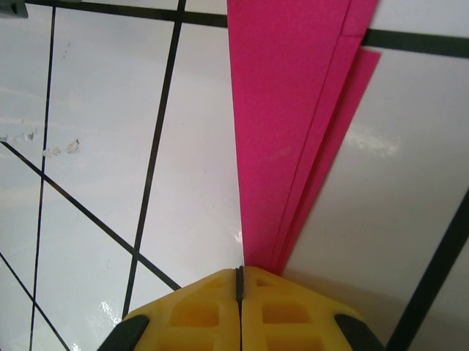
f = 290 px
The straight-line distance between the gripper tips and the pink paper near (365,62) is 73 millimetres.
